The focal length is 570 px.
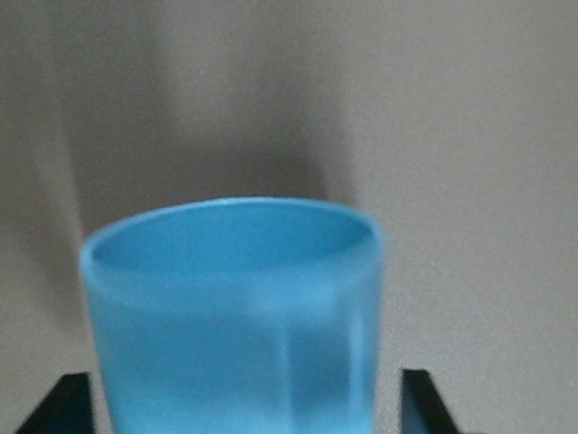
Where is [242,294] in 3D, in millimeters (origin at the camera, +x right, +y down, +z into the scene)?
(-9, 16, 118)

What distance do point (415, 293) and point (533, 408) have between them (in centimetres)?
6.2

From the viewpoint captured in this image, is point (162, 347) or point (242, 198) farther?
point (242, 198)

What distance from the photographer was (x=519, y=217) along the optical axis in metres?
0.19

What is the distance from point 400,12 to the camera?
6.85 inches

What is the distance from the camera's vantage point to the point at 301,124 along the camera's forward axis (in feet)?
0.57

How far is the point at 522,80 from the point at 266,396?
0.13m

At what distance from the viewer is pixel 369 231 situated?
17.4cm

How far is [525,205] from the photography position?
7.46 inches

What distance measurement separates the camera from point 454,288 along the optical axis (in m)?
0.19

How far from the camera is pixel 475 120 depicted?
18.3 centimetres

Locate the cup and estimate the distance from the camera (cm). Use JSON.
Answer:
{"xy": [235, 343], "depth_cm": 11.9}

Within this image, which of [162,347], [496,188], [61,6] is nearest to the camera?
[162,347]

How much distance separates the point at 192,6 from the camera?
16.6cm

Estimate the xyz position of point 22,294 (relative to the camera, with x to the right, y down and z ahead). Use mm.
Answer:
(-80, 23, 172)

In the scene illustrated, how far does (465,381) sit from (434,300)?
31 millimetres

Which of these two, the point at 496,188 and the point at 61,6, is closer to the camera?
the point at 61,6

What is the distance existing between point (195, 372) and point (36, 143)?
8.9cm
